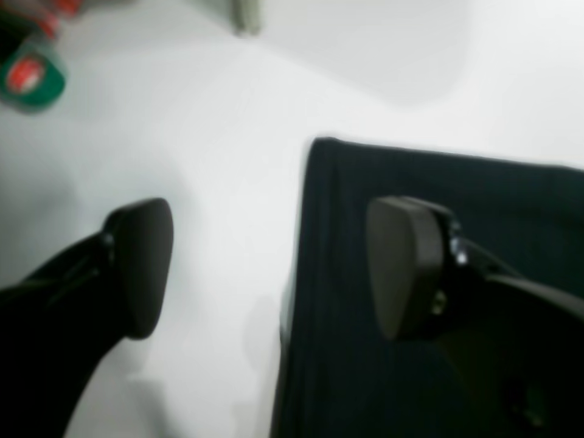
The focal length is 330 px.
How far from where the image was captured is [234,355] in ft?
0.734

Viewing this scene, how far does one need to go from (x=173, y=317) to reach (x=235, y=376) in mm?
61

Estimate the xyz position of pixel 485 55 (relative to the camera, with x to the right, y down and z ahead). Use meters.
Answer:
(0.155, -0.132, 0.274)

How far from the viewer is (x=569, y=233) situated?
233mm

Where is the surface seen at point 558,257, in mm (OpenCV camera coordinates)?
(179, 26, 230)

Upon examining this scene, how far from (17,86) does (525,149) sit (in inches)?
16.48

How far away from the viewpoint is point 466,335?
0.074 meters

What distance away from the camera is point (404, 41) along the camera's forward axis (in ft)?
0.935

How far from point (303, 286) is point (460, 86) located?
7.85 inches

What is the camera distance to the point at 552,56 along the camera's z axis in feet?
0.884

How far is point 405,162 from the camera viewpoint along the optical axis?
0.253m

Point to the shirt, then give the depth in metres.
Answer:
[487,200], 0.242 metres

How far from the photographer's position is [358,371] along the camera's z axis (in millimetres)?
217

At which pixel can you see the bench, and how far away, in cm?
(183, 121), 28.4 cm

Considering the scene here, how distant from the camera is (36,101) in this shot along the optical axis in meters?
0.294

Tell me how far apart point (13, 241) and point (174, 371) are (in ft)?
0.604
